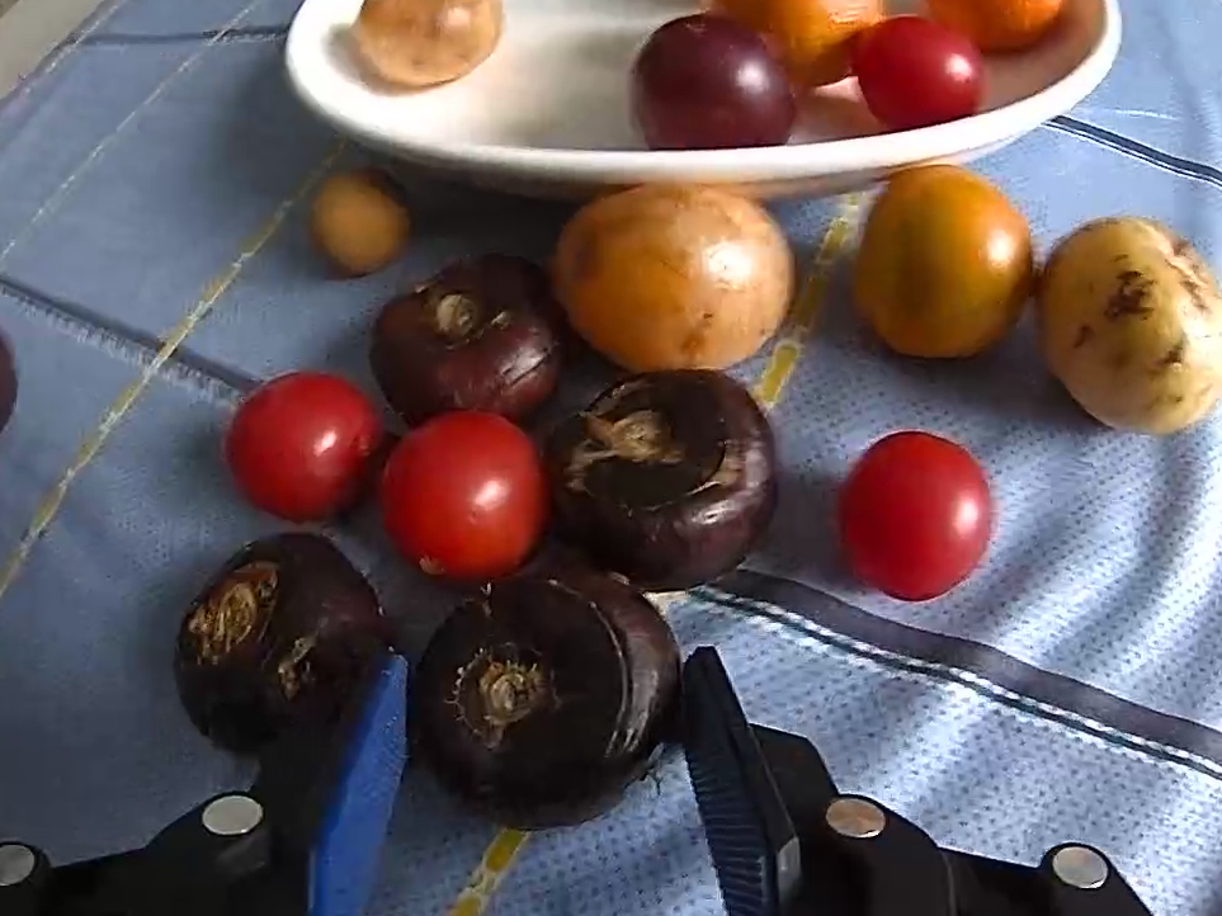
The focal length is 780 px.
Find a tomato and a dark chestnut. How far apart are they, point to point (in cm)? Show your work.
Tomato: pixel (913, 503), depth ~ 11.3 cm
Dark chestnut: pixel (666, 468), depth ~ 12.6 cm
Gap in the image plane ~ 3.8 cm
Depth gap = 12.6 - 11.3 = 1.3 cm
Total distance = sqrt(gap in the image plane**2 + depth gap**2) = sqrt(3.8**2 + 1.3**2) = 4.0 cm
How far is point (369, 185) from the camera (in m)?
0.177
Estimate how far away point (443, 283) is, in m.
0.161
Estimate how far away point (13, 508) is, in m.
0.190
